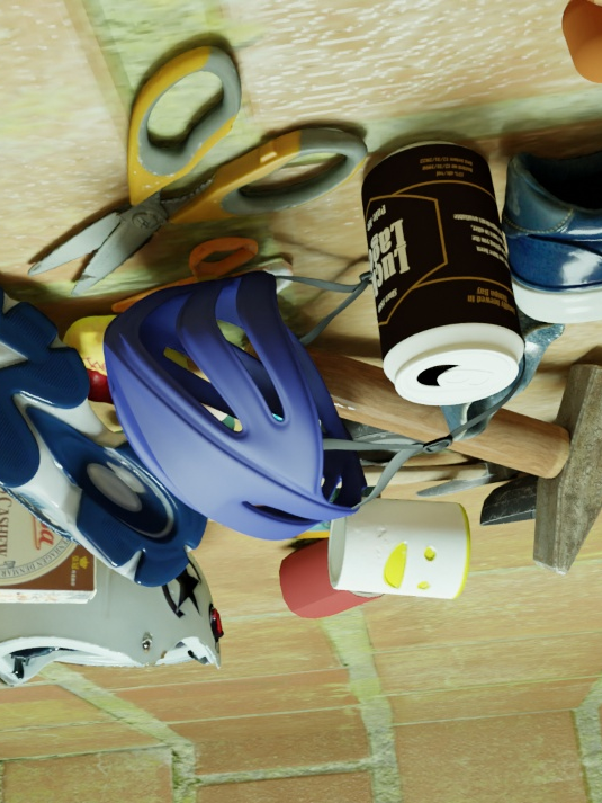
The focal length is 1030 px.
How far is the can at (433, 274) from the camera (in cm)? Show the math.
Edge pixels: (421, 142), (456, 405)
Real span ≈ 14.0 cm
Span in pixels = √((456 - 421)² + (405 - 142)²) = 265 px
Distance = focal length · real span / span in pixels = 1030 · 14.0 / 265 = 54.4 cm
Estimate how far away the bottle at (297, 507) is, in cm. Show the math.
Edge pixels: (198, 511), (364, 478)
Real span ≈ 15.6 cm
Span in pixels = √((364 - 198)² + (511 - 478)²) = 169 px
Distance = focal length · real span / span in pixels = 1030 · 15.6 / 169 = 95.1 cm
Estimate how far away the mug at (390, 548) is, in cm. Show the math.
Edge pixels: (328, 548), (470, 548)
Real span ≈ 12.2 cm
Span in pixels = 470 - 328 = 142 px
Distance = focal length · real span / span in pixels = 1030 · 12.2 / 142 = 88.5 cm
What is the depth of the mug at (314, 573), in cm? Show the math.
Edge pixels: (280, 566), (377, 596)
Real span ≈ 11.4 cm
Span in pixels = √((377 - 280)² + (596 - 566)²) = 102 px
Distance = focal length · real span / span in pixels = 1030 · 11.4 / 102 = 115.1 cm
